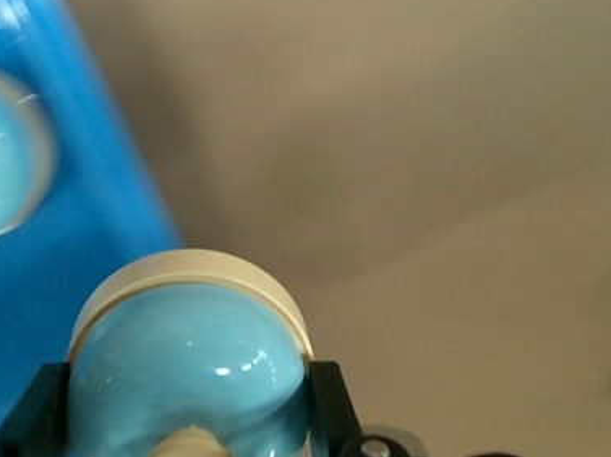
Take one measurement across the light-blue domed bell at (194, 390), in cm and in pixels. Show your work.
True size: about 5.3 cm
Endpoints: (69, 386), (307, 394)
Apparent size = sqrt((307 - 69)^2 + (394 - 386)^2) = 238 px
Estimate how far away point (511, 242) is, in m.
0.254
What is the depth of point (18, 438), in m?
0.121
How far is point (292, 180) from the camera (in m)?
0.242
